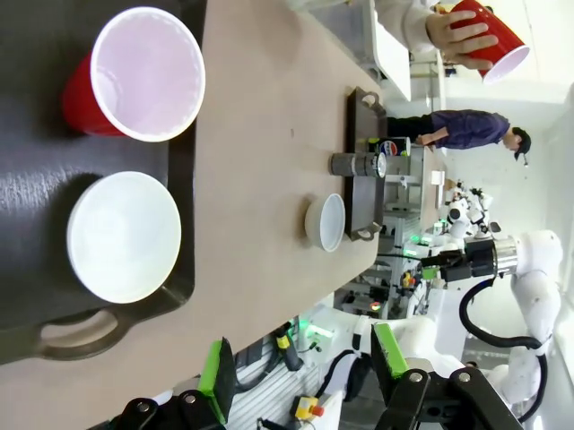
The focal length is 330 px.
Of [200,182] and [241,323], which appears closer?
[200,182]

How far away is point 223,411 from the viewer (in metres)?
0.101

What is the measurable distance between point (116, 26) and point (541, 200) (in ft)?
15.253

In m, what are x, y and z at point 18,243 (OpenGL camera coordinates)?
(-0.225, -0.020, -0.206)

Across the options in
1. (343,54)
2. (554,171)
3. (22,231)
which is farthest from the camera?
(554,171)

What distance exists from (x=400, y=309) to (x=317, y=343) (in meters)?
1.746

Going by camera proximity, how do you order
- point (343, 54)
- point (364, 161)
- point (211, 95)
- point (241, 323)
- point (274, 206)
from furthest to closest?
1. point (343, 54)
2. point (364, 161)
3. point (274, 206)
4. point (241, 323)
5. point (211, 95)

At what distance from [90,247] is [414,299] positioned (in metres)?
2.567

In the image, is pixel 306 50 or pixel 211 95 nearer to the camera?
pixel 211 95

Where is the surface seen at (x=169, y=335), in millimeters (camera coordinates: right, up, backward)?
(-143, -141, -363)

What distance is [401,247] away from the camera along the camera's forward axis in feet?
7.672

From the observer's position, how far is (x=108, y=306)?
0.289 m

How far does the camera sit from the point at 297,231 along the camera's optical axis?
1.985 feet

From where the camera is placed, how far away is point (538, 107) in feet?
9.566

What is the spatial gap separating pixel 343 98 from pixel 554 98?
12.518 feet

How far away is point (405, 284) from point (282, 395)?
66.38 inches

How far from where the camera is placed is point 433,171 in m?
2.326

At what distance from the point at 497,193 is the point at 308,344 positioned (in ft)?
12.857

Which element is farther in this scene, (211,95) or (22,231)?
(211,95)

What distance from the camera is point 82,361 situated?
0.261m

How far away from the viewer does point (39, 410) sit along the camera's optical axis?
0.210m

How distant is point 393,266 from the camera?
91.09 inches

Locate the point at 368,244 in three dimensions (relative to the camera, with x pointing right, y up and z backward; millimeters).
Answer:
(252, -75, -986)
